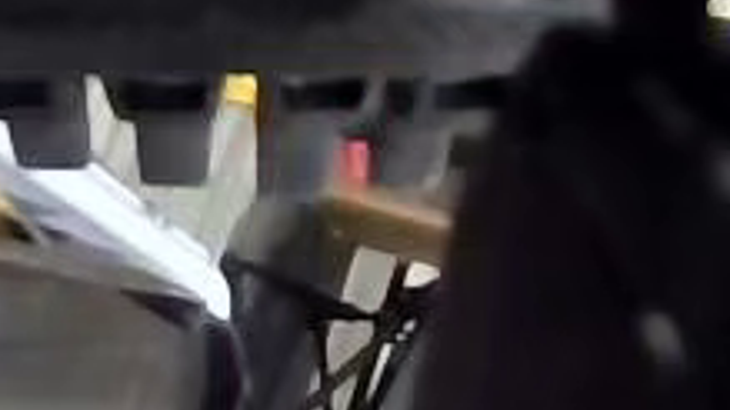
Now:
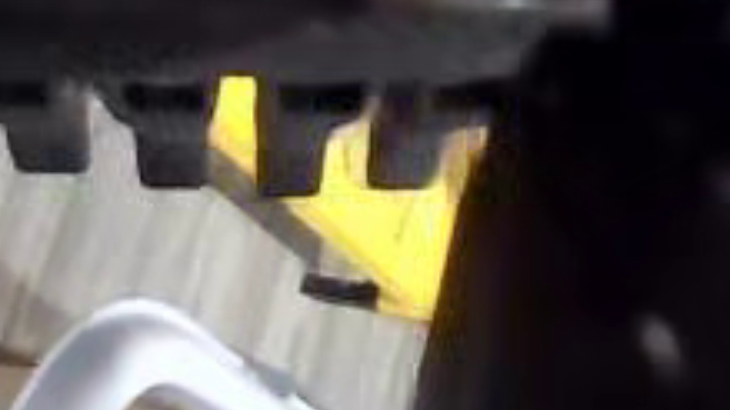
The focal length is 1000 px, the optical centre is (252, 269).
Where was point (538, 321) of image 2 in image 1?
on the gripper
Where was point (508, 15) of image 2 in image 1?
on the gripper
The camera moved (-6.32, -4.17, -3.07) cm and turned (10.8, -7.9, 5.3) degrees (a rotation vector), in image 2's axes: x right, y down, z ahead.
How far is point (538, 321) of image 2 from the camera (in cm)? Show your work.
Same point in image 1: it moves with the camera, so can't triangulate
Depth by eye ≈ 5.0 cm
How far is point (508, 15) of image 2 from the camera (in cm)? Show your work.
Same point in image 1: it moves with the camera, so can't triangulate
Depth by eye ≈ 5.6 cm
